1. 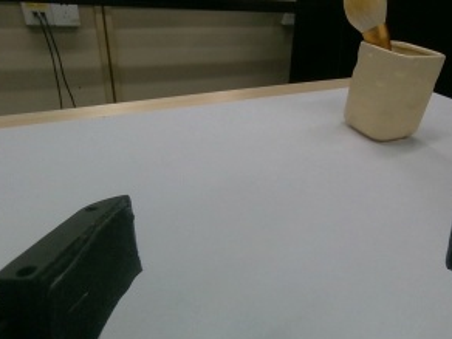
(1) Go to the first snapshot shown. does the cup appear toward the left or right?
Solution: Right
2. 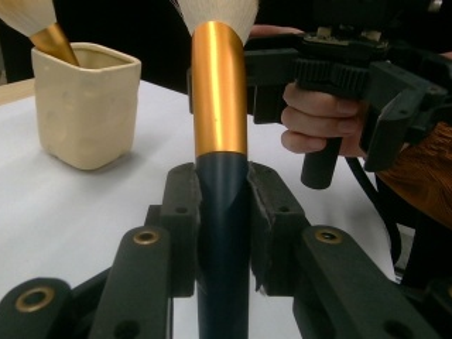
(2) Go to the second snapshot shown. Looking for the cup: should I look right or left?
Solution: Left
